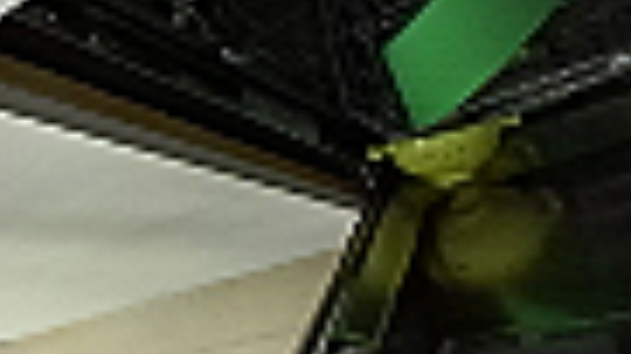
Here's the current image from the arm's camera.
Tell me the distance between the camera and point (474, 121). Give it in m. Roughly 0.693 meters from the viewpoint.
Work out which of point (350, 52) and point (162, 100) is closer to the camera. Looks like point (162, 100).
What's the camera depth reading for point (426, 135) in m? Point (426, 135) sits about 0.693 meters away.
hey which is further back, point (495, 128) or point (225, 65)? Point (495, 128) is deeper.
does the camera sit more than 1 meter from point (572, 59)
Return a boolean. False
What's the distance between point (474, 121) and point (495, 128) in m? ~0.024 meters
